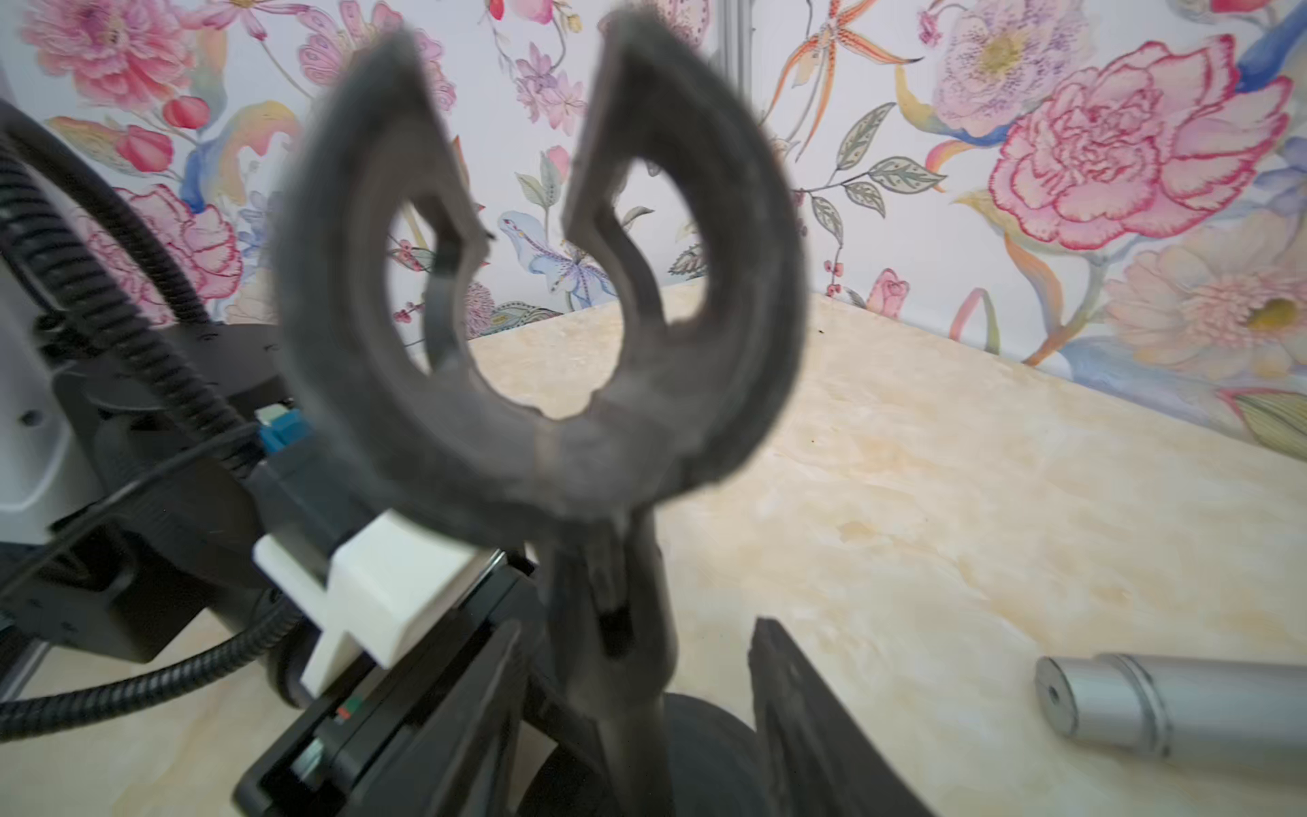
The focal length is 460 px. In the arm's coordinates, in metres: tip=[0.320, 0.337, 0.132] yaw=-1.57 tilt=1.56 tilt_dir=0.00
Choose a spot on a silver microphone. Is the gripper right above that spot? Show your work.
Silver microphone: pixel (1173, 708)
Spot straight below the gripper: (641, 652)
Gap right in the image ≈ 0.177 m
Gap up in the image ≈ 0.034 m (measured parallel to the ground, though from here the point appears below the landing spot)
Image right, in the arm's axes = (cos(yaw), sin(yaw)) = (cos(-1.57), sin(-1.57)) = (0.001, -1.000)
Image up, in the arm's axes = (-sin(yaw), cos(yaw)) = (1.000, 0.001)
Move = gap right × image right + gap up × image up = 0.177 × (0.001, -1.000) + 0.034 × (1.000, 0.001) = (0.034, -0.177) m
Target = tip + move = (0.320, 0.337) + (0.034, -0.177) = (0.354, 0.160) m
Distance to move = √(0.034² + (-0.177)²) = 0.180 m
Lined up (within 0.02 m)? 0.180 ≥ 0.02, so no
